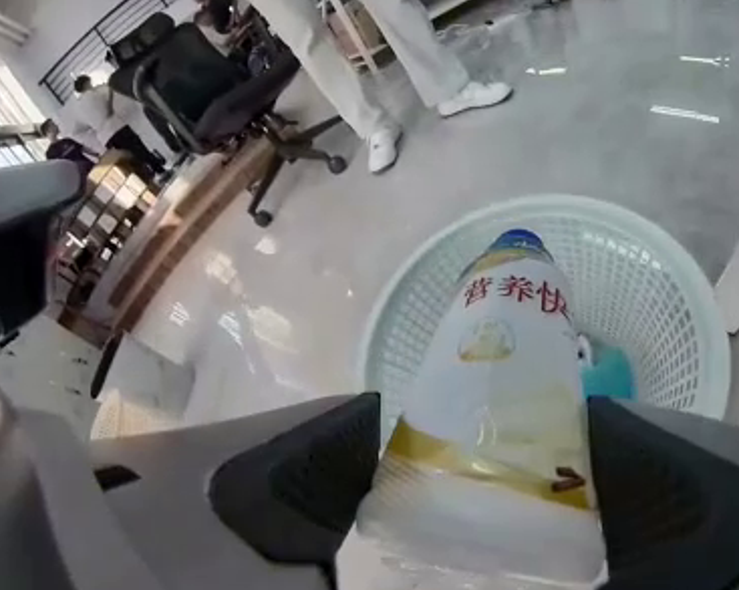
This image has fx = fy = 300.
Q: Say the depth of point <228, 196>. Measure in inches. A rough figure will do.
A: roughly 75 inches
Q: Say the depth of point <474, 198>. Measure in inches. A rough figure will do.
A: roughly 26 inches
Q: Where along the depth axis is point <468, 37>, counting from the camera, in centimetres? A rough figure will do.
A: roughly 149 centimetres
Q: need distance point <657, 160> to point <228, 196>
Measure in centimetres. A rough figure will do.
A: roughly 213 centimetres
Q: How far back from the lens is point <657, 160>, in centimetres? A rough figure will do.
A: roughly 40 centimetres
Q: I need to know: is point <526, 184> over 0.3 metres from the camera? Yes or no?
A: yes
